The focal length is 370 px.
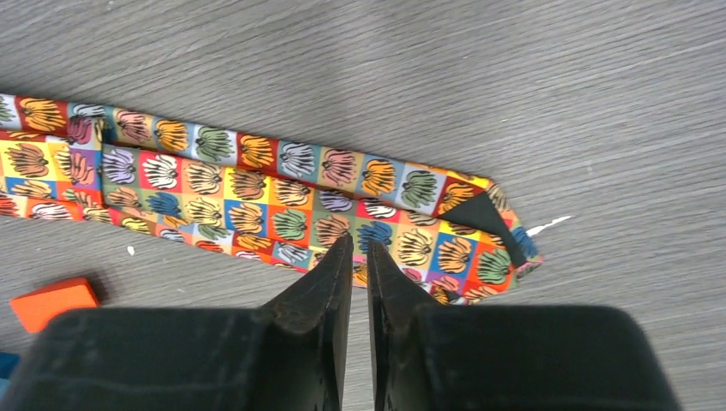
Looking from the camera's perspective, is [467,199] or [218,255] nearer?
[467,199]

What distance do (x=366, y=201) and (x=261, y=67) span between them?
0.084 meters

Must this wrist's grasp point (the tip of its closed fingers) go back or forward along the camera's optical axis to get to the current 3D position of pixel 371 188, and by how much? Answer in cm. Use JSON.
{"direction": "forward", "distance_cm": 4.1}

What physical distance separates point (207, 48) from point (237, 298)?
0.141 metres

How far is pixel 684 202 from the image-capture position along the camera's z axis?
0.182 m

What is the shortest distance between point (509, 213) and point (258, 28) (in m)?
0.153

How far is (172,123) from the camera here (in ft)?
0.627

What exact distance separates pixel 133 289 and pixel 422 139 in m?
0.199

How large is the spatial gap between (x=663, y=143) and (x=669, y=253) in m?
0.059

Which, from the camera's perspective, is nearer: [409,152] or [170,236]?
[409,152]

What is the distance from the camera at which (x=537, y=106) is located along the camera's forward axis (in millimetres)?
174

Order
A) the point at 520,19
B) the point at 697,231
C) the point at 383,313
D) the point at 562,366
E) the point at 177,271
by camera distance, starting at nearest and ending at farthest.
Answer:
the point at 562,366 → the point at 383,313 → the point at 520,19 → the point at 697,231 → the point at 177,271

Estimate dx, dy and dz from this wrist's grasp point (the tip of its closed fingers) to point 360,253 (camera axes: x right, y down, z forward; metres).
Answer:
(0.000, 0.008, 0.046)

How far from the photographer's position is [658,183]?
180mm

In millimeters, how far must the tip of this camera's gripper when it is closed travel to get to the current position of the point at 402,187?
53

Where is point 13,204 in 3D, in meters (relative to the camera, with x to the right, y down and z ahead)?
(-0.189, -0.001, 0.197)

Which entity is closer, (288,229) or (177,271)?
(288,229)

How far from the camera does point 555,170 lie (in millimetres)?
183

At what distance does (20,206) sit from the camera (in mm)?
198

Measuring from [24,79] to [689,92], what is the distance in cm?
32.9

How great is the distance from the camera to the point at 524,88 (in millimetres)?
172

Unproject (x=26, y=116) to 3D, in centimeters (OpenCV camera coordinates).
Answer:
(-17.1, -4.5, 18.6)

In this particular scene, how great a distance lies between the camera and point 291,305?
8.1 cm

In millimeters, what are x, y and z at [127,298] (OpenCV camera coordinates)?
(-150, 58, 233)

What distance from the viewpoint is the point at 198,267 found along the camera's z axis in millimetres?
220

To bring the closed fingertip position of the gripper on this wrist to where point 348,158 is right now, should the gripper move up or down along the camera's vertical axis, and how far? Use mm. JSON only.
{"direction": "up", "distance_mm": 41}

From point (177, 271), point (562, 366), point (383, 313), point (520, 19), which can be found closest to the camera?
point (562, 366)
